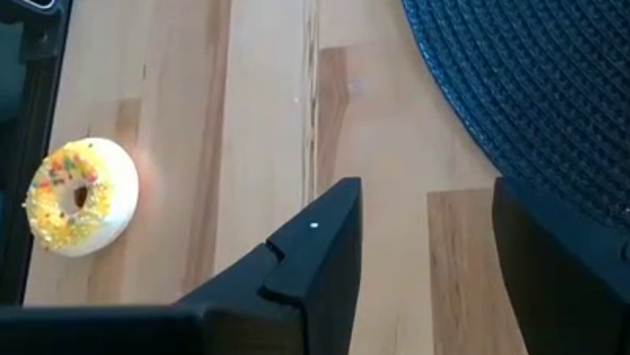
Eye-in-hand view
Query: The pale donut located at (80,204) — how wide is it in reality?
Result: Approximately 4.6 centimetres
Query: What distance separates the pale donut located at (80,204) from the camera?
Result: Approximately 21.4 centimetres
